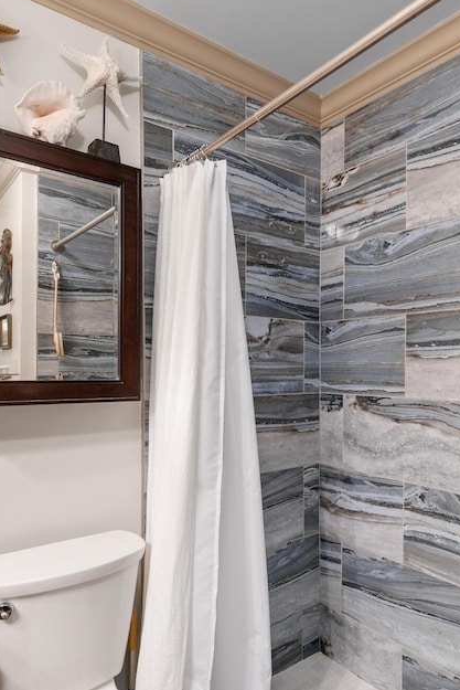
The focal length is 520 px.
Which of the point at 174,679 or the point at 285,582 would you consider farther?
the point at 285,582

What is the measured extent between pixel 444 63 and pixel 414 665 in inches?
87.0

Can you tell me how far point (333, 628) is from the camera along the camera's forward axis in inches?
86.4

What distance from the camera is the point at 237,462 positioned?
1.67m

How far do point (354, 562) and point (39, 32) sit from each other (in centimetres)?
220

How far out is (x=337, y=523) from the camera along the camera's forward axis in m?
2.20

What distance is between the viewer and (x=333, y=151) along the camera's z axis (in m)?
2.30

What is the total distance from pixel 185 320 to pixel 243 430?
39 cm

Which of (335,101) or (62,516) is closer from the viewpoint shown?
(62,516)

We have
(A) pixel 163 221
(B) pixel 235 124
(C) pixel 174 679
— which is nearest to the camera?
(C) pixel 174 679

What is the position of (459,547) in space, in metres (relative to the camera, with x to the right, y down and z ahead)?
(0.80, 0.70, 1.71)

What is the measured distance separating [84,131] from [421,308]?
1.30m

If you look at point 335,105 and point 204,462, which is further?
point 335,105

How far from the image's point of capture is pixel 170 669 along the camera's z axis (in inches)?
59.3

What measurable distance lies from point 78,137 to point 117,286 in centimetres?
50

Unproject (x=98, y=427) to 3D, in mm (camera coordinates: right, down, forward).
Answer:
(-426, 276, 1742)

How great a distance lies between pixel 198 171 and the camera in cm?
166

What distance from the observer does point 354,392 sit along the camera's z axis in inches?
84.1

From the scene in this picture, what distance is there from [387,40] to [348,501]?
5.94 ft

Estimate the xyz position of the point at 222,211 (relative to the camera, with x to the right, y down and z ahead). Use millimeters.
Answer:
(-19, -408, 1630)

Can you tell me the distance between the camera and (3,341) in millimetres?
1508

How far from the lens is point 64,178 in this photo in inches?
63.3

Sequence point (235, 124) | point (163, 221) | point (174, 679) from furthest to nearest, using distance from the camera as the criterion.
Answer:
point (235, 124), point (163, 221), point (174, 679)
